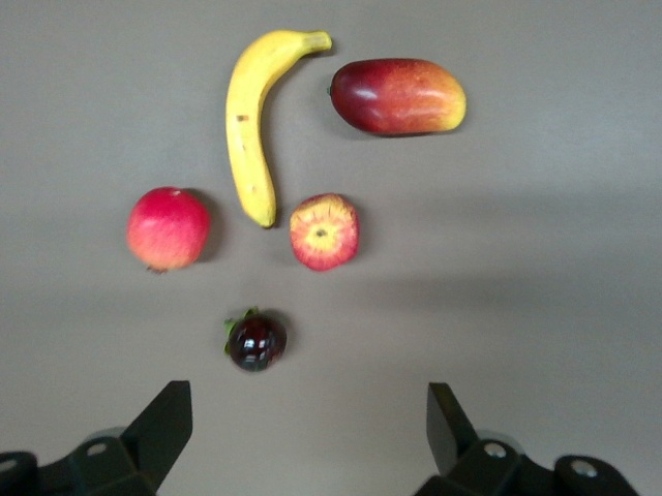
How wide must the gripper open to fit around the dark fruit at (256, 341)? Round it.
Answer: Looks like 6 cm.
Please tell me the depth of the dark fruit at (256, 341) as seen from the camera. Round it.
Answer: It's roughly 40 cm from the lens.
